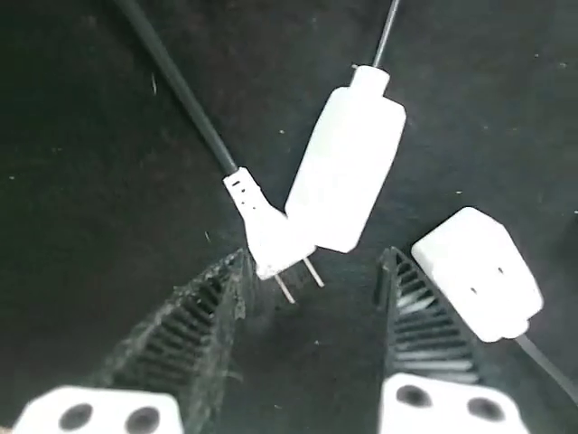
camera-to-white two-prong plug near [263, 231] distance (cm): 14.2
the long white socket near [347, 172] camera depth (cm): 13.4
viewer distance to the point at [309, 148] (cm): 14.3
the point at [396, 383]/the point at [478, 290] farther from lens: point at [478, 290]
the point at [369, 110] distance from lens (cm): 12.9
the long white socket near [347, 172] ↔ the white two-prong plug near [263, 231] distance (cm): 3.5
